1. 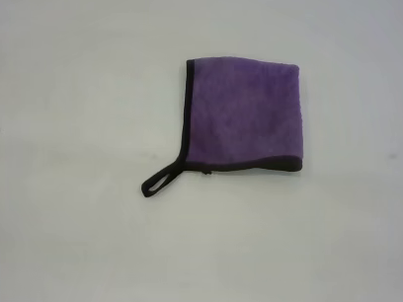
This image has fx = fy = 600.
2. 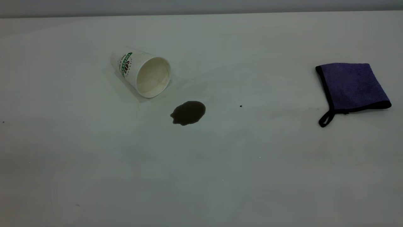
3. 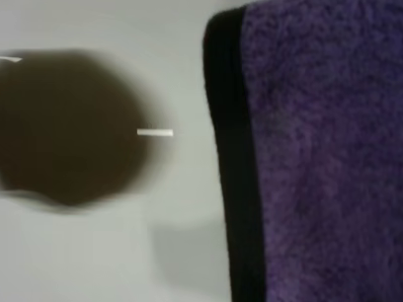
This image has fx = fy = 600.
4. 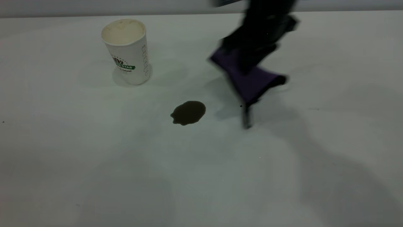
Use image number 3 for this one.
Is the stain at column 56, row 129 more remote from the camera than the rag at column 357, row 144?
yep
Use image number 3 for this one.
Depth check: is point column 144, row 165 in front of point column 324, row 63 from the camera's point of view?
nope
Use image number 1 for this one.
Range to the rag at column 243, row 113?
about 57.1 centimetres
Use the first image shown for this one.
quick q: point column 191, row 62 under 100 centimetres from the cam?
yep
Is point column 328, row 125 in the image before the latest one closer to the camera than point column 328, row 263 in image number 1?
yep
